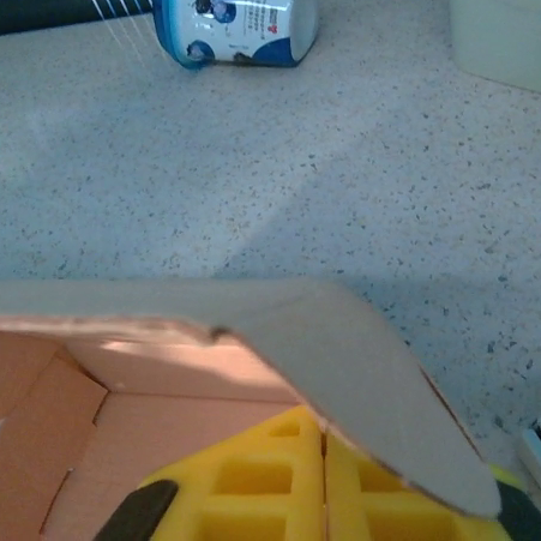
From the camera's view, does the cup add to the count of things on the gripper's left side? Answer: yes
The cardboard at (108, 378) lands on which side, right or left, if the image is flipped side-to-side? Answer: right
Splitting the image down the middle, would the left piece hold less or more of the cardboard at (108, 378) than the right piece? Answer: more
